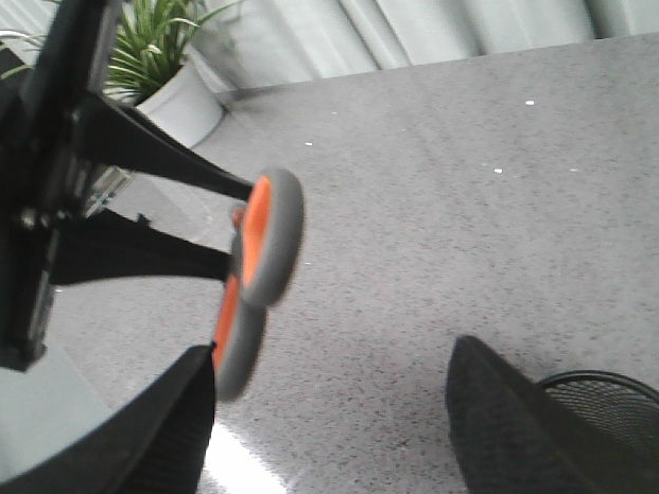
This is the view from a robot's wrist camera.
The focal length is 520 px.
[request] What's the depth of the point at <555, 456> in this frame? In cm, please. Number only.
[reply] 6.9
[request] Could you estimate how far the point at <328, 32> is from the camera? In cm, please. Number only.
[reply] 82.9
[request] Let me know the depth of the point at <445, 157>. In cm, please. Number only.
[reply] 58.9
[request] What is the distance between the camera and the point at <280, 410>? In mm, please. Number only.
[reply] 481
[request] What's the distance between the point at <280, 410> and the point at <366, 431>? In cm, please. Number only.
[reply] 10.0
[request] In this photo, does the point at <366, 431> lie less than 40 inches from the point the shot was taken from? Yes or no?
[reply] yes
